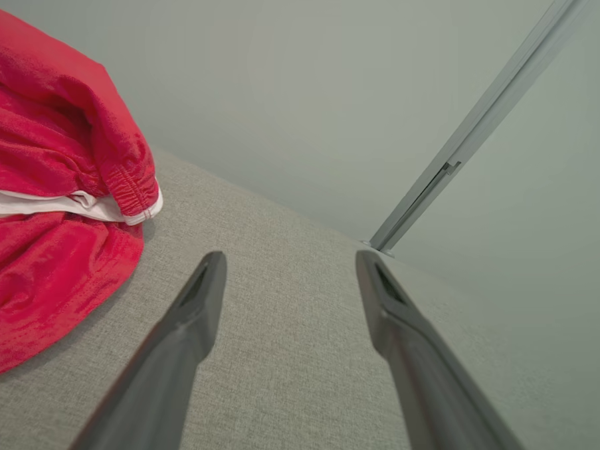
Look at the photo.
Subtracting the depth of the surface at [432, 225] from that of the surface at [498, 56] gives -211 millimeters.
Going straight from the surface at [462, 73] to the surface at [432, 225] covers 345 millimeters.
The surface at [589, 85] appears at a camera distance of 601 millimeters.
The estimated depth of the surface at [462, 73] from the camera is 597 millimeters.
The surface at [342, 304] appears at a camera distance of 320 millimeters.
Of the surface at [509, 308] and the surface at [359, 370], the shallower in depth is the surface at [359, 370].
